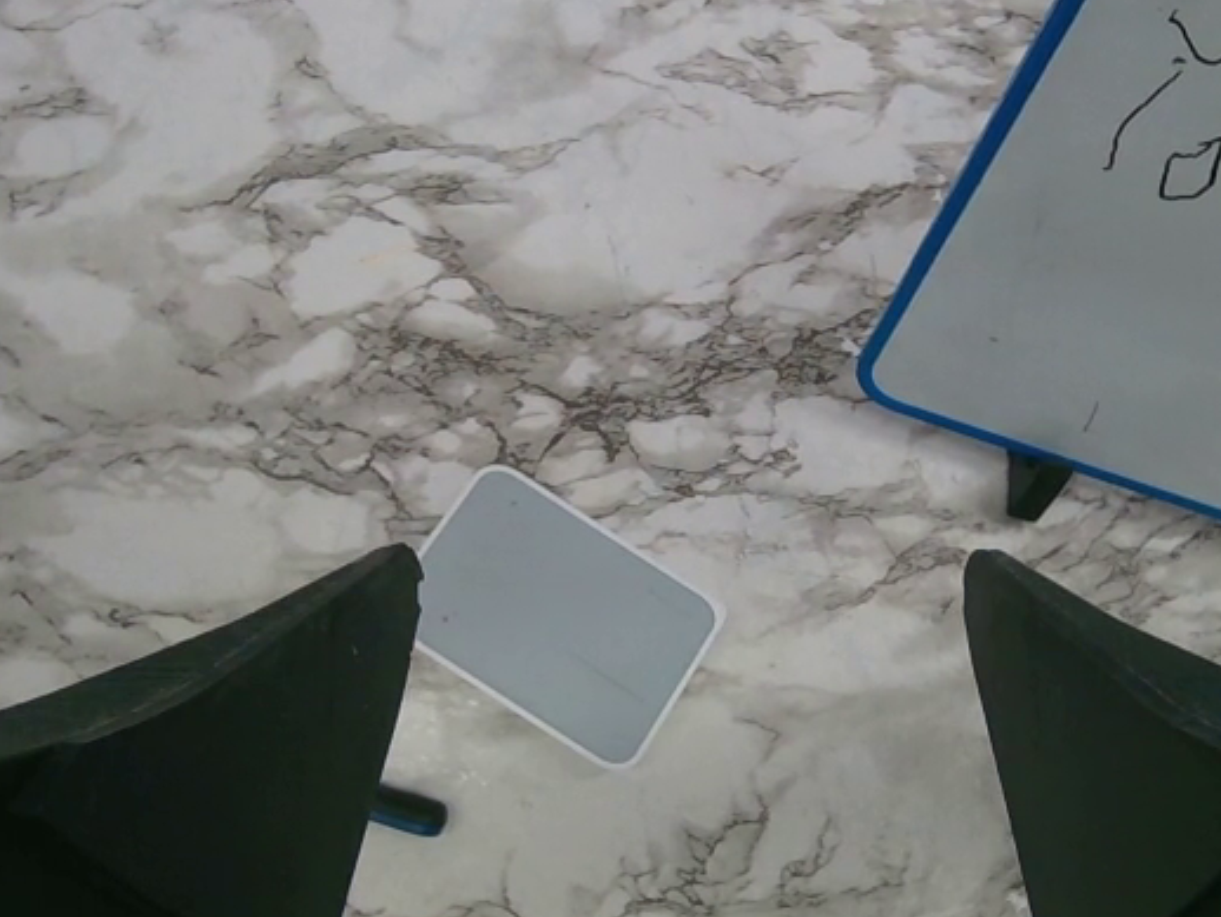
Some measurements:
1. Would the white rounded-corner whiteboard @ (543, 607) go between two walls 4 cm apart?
nope
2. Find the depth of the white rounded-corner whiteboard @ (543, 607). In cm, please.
That's 32.1 cm.
